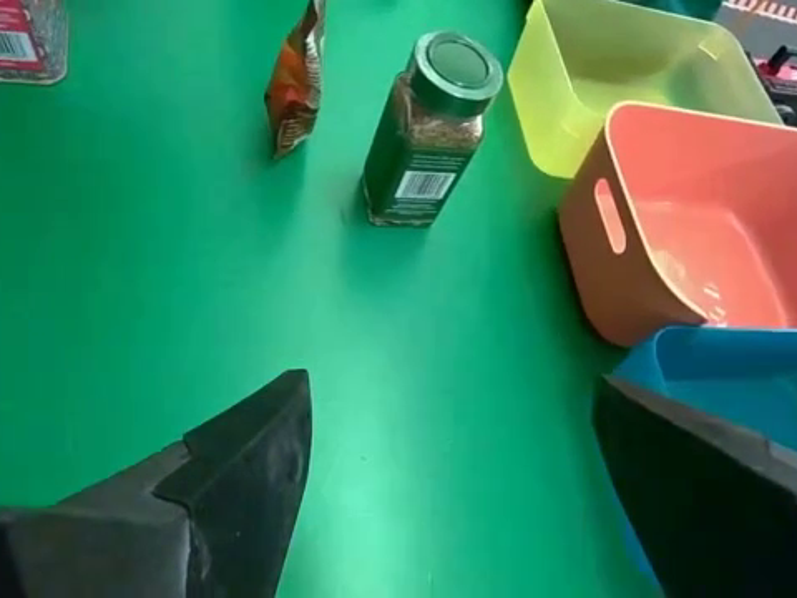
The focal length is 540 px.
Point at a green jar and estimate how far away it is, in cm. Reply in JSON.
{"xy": [445, 88], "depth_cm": 24.1}
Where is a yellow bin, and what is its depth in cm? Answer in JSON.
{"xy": [608, 52], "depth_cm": 43.7}
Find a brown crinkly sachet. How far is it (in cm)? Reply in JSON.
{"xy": [294, 90], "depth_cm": 28.9}
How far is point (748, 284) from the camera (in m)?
0.400
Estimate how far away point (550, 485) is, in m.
0.286
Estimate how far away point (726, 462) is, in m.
0.068
